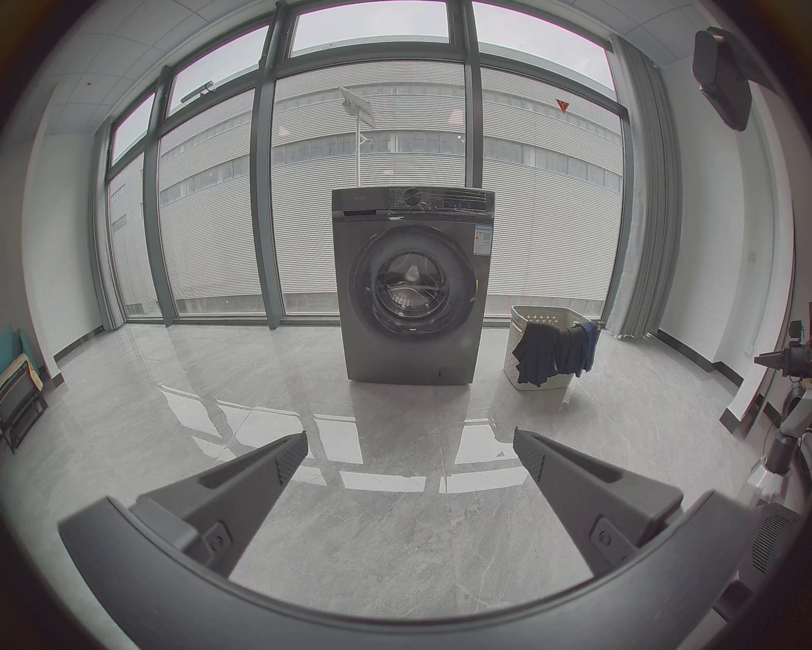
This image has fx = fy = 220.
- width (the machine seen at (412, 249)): 582 millimetres
